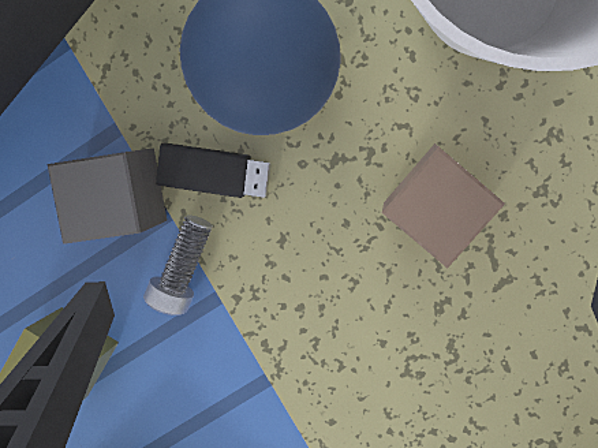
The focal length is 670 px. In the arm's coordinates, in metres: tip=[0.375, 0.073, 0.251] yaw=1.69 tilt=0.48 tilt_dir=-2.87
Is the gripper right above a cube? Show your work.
Cube: pixel (441, 205)
Spot straight below the gripper: (382, 188)
Offset right in the picture ≈ 0.023 m
Offset up in the picture ≈ -0.003 m
Picture right, in the arm's axes = (cos(yaw), sin(yaw)) = (cos(1.69), sin(1.69)) = (-0.119, 0.993)
Picture up, in the arm's axes = (-sin(yaw), cos(yaw)) = (-0.993, -0.119)
Move = offset right × picture right + offset up × picture up = 0.023 × (-0.119, 0.993) + (-0.003) × (-0.993, -0.119) = (0.000, 0.023) m
New position = tip + move = (0.375, 0.073) + (0.000, 0.023) = (0.375, 0.096) m
Distance to move = √(0.000² + 0.023²) = 0.023 m
Lined up (within 0.02 m)? 0.023 ≥ 0.02, so no
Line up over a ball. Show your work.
Ball: pixel (260, 53)
Spot straight below the gripper: (382, 188)
Offset right in the picture ≈ -0.036 m
Offset up in the picture ≈ 0.050 m
Picture right, in the arm's axes = (cos(yaw), sin(yaw)) = (cos(1.69), sin(1.69)) = (-0.119, 0.993)
Picture up, in the arm's axes = (-sin(yaw), cos(yaw)) = (-0.993, -0.119)
Move = offset right × picture right + offset up × picture up = -0.036 × (-0.119, 0.993) + 0.050 × (-0.993, -0.119) = (-0.045, -0.042) m
New position = tip + move = (0.375, 0.073) + (-0.045, -0.042) = (0.330, 0.031) m
Distance to move = √((-0.045)² + (-0.042)²) = 0.062 m
Lined up before the move (within 0.02 m)? 0.062 ≥ 0.02, so no
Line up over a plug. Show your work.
Plug: pixel (212, 171)
Spot straight below the gripper: (382, 188)
Offset right in the picture ≈ -0.067 m
Offset up in the picture ≈ 0.008 m
Picture right, in the arm's axes = (cos(yaw), sin(yaw)) = (cos(1.69), sin(1.69)) = (-0.119, 0.993)
Picture up, in the arm's axes = (-sin(yaw), cos(yaw)) = (-0.993, -0.119)
Move = offset right × picture right + offset up × picture up = -0.067 × (-0.119, 0.993) + 0.008 × (-0.993, -0.119) = (0.000, -0.067) m
New position = tip + move = (0.375, 0.073) + (0.000, -0.067) = (0.375, 0.006) m
Distance to move = √(0.000² + (-0.067)²) = 0.067 m
Lined up before the move (within 0.02 m)? 0.067 ≥ 0.02, so no
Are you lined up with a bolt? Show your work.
Bolt: pixel (179, 269)
Spot straight below the gripper: (382, 188)
Offset right in the picture ≈ -0.080 m
Offset up in the picture ≈ -0.031 m
Picture right, in the arm's axes = (cos(yaw), sin(yaw)) = (cos(1.69), sin(1.69)) = (-0.119, 0.993)
Picture up, in the arm's axes = (-sin(yaw), cos(yaw)) = (-0.993, -0.119)
Move = offset right × picture right + offset up × picture up = -0.080 × (-0.119, 0.993) + (-0.031) × (-0.993, -0.119) = (0.040, -0.076) m
New position = tip + move = (0.375, 0.073) + (0.040, -0.076) = (0.415, -0.003) m
Distance to move = √(0.040² + (-0.076)²) = 0.086 m
Lined up (within 0.02 m)? 0.086 ≥ 0.02, so no
